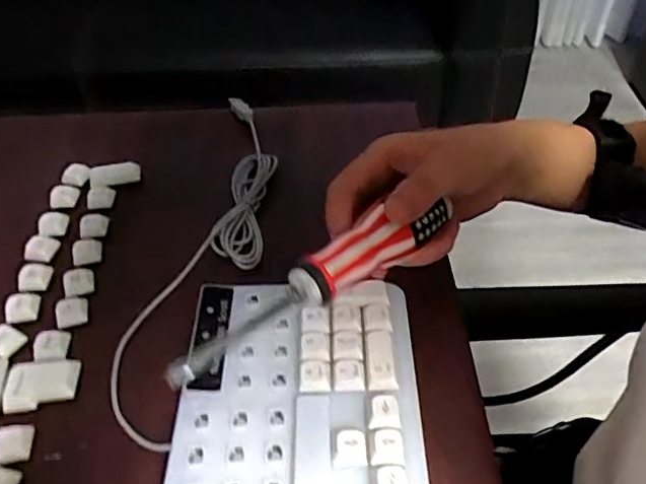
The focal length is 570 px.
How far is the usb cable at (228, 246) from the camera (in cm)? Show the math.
Opposite edges: (259, 141), (126, 434)
Physical size ~ 21.7 cm
Size in pixels = sqrt((259 - 126)**2 + (434 - 141)**2) = 322 px
Distance = focal length * physical size / size in pixels = 570 * 21.7 / 322 = 38.4 cm
